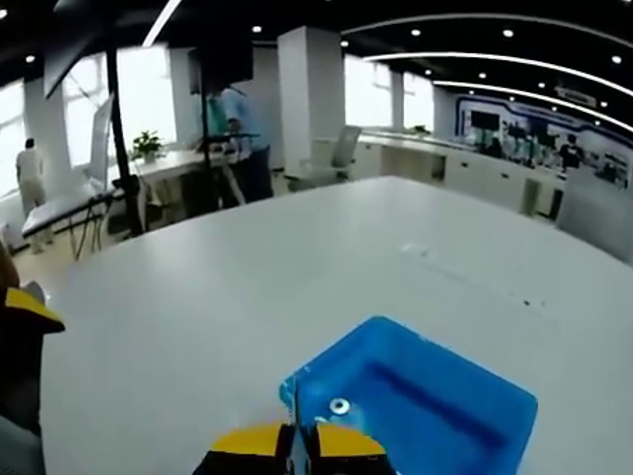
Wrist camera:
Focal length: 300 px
point-to-point distance the washer at (337, 407)–the container at (432, 412) - 0.083 m
depth diff the surface at (287, 37) - the surface at (264, 214) - 2.370 m
the surface at (60, 316) distance from the surface at (57, 411) - 0.200 m
